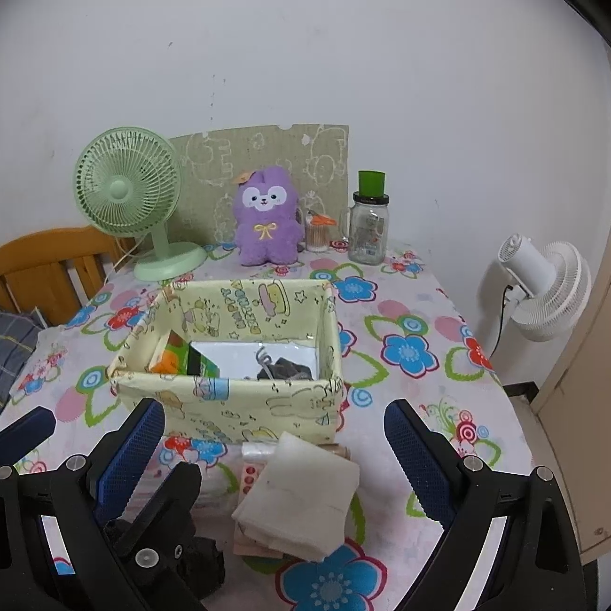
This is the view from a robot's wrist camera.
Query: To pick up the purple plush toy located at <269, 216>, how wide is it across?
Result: 12 centimetres
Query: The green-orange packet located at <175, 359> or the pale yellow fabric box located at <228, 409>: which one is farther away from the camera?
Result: the green-orange packet
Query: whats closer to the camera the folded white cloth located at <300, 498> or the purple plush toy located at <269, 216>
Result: the folded white cloth
